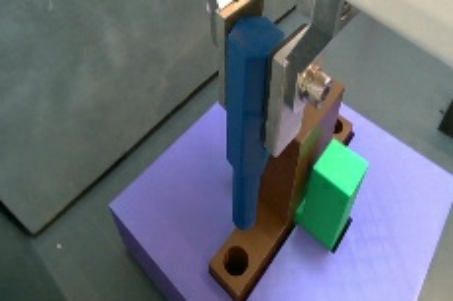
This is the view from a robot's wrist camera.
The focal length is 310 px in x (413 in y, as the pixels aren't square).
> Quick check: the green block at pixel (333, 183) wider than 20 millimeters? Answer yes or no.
Yes
